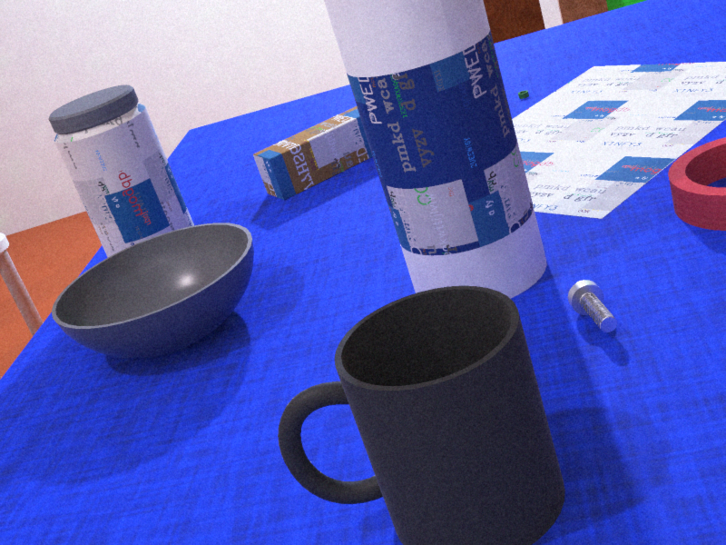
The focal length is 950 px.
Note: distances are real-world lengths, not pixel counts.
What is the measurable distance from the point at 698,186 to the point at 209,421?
1.091 ft

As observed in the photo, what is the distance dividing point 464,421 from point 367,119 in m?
0.247

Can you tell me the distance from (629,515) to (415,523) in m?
0.089

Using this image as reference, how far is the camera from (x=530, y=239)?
586mm

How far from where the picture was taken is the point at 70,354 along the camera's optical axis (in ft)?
2.333

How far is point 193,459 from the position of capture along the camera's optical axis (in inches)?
20.92

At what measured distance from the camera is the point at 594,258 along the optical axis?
599 millimetres

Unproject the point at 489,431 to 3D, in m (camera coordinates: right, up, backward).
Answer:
(0.049, -0.062, -0.369)

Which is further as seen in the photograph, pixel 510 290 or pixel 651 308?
pixel 510 290

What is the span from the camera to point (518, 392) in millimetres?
374

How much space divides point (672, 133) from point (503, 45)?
43.8cm

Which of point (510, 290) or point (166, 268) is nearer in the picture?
point (510, 290)

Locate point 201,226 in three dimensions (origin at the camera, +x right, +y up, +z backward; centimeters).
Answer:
(-12.4, 3.5, -72.9)

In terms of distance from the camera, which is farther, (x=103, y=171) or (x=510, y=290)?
(x=103, y=171)

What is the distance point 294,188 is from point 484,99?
0.364 meters

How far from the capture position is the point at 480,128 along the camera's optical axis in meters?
0.544

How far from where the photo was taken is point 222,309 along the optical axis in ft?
2.094

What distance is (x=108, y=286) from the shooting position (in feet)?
2.369

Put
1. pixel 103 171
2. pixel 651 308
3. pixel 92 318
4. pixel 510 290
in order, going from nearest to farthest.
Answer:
pixel 651 308 < pixel 510 290 < pixel 92 318 < pixel 103 171

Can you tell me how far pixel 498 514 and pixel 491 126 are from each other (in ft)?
0.808

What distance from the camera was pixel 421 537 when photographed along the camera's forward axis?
397mm

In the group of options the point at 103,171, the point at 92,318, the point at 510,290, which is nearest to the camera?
the point at 510,290

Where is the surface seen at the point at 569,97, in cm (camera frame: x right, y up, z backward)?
(19.5, 16.5, -89.5)
